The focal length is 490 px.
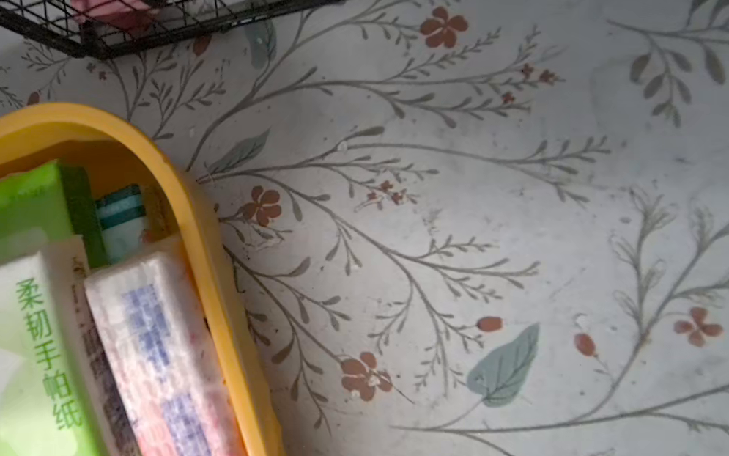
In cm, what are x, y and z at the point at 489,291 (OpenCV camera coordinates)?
(4.3, 2.3, 21.0)

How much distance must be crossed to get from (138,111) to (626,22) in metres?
0.186

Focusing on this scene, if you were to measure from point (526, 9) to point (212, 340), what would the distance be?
158 millimetres

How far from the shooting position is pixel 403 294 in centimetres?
20.9

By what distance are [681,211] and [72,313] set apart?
0.206 m

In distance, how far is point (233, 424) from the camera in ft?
0.463

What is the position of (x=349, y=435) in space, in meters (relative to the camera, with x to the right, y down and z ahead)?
(-0.008, 0.081, 0.212)

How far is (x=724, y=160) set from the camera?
208mm

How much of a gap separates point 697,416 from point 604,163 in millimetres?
88

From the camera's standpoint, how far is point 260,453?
0.142 m

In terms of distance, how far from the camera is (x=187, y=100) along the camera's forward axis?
20.5 cm

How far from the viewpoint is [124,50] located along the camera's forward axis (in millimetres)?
198

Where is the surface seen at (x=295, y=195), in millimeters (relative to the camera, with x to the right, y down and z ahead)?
(-30, -13, 207)

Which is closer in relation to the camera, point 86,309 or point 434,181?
point 86,309

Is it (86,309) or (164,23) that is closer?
(86,309)

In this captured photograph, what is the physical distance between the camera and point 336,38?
0.670ft

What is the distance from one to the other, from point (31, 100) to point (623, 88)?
0.242 meters

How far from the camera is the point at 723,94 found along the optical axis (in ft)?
0.679

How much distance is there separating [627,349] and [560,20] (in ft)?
0.369

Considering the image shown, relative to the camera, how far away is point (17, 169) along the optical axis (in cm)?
15.8

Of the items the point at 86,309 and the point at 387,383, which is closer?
the point at 86,309
